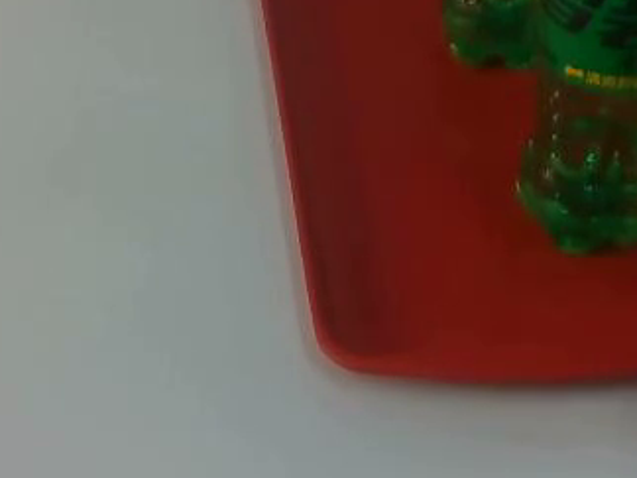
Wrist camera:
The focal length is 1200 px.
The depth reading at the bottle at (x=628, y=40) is 41.9 centimetres.
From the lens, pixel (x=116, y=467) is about 45.0 centimetres away.
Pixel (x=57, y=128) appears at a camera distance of 57.4 centimetres.
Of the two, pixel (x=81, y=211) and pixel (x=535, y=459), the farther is pixel (x=81, y=211).
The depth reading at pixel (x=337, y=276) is 50.2 centimetres.
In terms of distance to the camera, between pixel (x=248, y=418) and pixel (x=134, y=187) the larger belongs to pixel (x=134, y=187).
